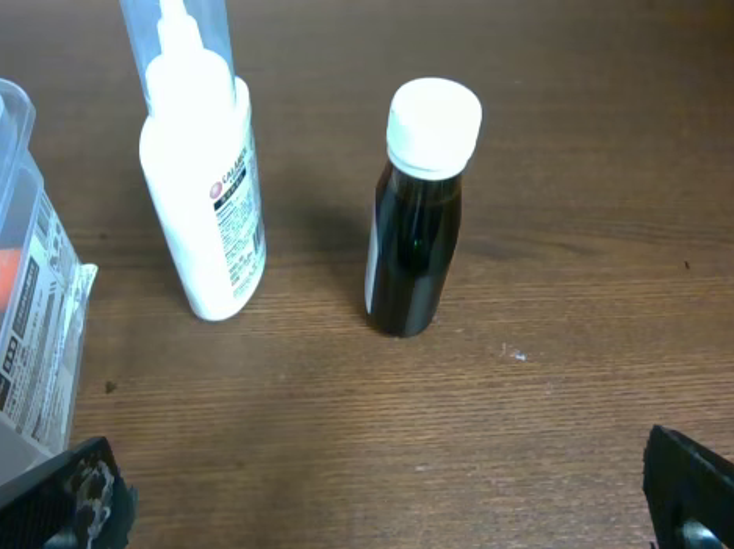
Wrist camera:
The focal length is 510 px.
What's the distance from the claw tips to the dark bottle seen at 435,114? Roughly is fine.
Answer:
11 centimetres.
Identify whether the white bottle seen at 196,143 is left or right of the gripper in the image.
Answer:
Left.
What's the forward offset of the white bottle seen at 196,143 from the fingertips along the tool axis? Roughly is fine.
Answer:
10 centimetres.
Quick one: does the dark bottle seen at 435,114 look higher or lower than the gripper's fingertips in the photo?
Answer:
Higher.
